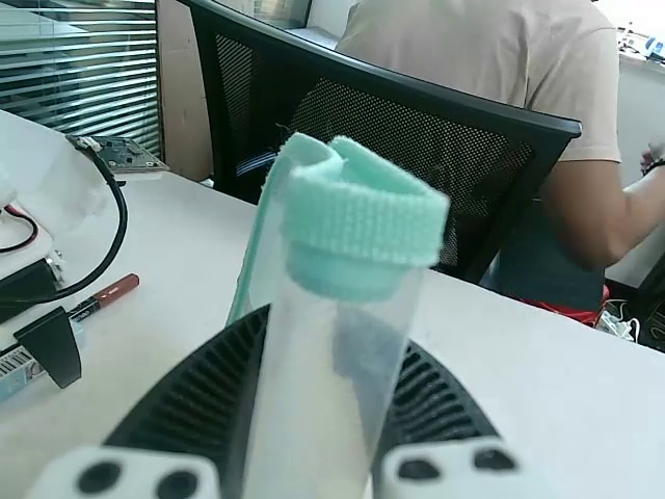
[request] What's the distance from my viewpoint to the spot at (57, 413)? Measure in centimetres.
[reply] 25 cm
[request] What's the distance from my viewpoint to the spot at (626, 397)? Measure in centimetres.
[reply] 36 cm
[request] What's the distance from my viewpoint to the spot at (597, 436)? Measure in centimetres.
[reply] 32 cm
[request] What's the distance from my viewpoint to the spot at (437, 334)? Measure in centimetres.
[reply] 36 cm
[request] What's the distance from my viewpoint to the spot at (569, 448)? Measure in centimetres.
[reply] 31 cm
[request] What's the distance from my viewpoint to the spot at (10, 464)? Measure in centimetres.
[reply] 22 cm
